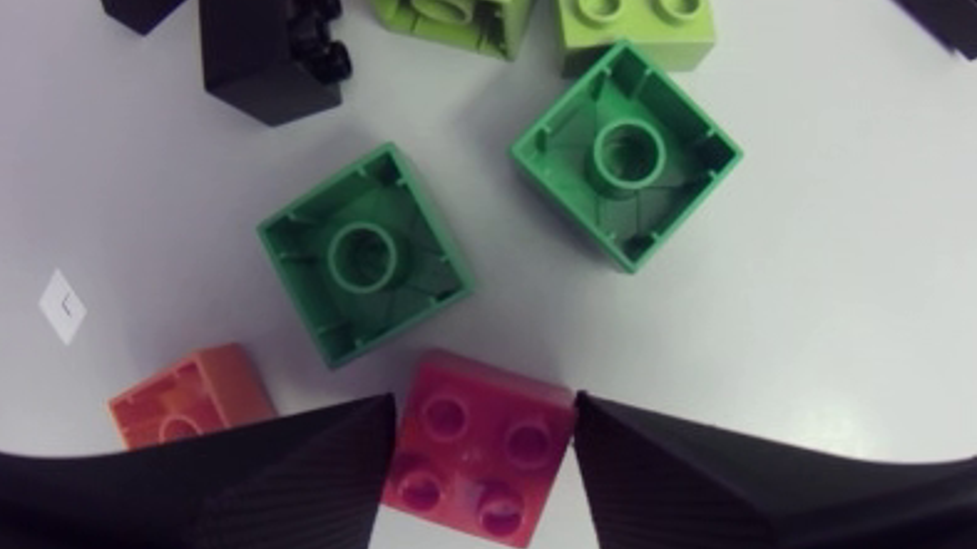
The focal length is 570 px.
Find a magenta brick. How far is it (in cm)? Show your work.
Pixel: (478, 453)
Endpoints: (398, 425), (555, 473)
Size in pixels = √((555 - 398)² + (473 - 425)²) = 164 px
Real size ≈ 3.1 cm
Distance = focal length × real size / size in pixels = 570 × 3.1 / 164 = 10.8 cm
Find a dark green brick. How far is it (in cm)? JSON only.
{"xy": [361, 254], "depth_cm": 11.0}
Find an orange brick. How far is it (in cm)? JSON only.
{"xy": [195, 393], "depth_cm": 10.8}
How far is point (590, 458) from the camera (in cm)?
11.1
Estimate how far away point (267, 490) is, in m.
0.06
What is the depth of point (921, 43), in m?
0.12
